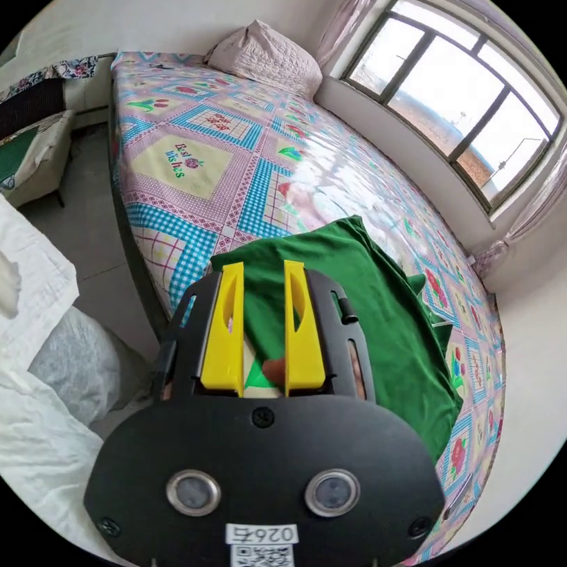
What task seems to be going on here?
Someone seems to be using a gripper to handle or fold a piece of green fabric.
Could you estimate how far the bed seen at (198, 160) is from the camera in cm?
Approximately 42.1 centimetres
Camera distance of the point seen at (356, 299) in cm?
Approximately 42.5 centimetres
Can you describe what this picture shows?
A black gripper with yellow jaws is held over a green cloth on a brightly patterned surface in a room with a window.
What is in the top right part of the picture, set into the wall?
A window
